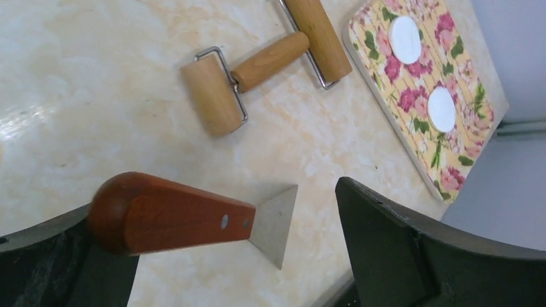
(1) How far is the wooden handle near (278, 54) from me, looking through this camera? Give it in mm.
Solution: 276
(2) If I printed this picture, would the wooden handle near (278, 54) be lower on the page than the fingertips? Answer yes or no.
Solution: no
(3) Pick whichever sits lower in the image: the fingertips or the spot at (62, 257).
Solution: the spot at (62, 257)
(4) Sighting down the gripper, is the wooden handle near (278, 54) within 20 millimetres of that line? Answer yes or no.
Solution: no
